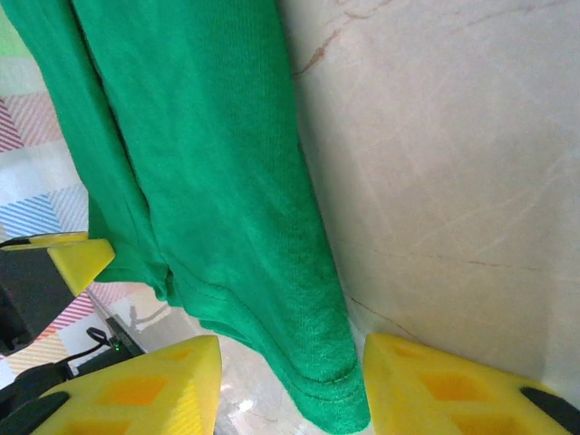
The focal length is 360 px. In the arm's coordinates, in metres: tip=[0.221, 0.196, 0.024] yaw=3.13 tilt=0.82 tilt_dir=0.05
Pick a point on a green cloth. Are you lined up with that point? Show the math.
Green cloth: pixel (172, 92)
Spot straight below the gripper: (301, 345)
Offset right in the picture ≈ -0.065 m
Offset up in the picture ≈ 0.057 m
Picture right, in the arm's axes = (cos(yaw), sin(yaw)) = (cos(3.13), sin(3.13)) = (-1.000, 0.012)
Picture up, in the arm's axes = (-sin(yaw), cos(yaw)) = (-0.012, -1.000)
Move = offset right × picture right + offset up × picture up = -0.065 × (-1.000, 0.012) + 0.057 × (-0.012, -1.000) = (0.064, -0.058) m
Goal = tip + move = (0.221, 0.196) + (0.064, -0.058) = (0.285, 0.138) m
Length of the move = √(0.064² + (-0.058)²) = 0.086 m
Lined up (within 0.02 m)? 0.086 ≥ 0.02, so no
